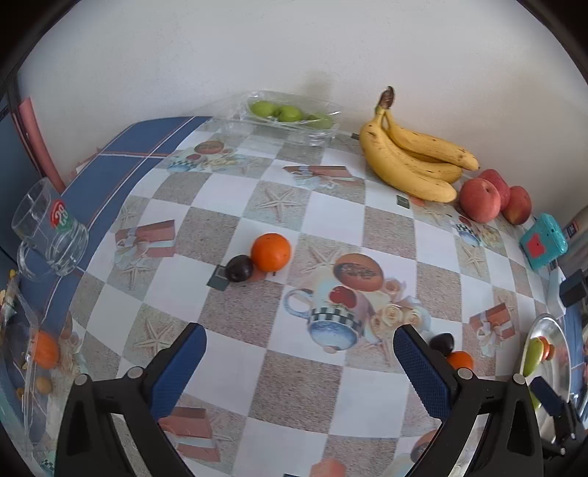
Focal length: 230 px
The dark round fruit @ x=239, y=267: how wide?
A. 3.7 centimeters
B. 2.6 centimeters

B

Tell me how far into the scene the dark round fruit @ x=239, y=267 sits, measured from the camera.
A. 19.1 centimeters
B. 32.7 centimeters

A

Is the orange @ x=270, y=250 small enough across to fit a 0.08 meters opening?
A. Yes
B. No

A

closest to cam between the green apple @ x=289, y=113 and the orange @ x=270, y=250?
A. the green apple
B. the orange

B

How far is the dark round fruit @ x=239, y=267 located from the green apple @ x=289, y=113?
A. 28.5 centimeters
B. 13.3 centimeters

A

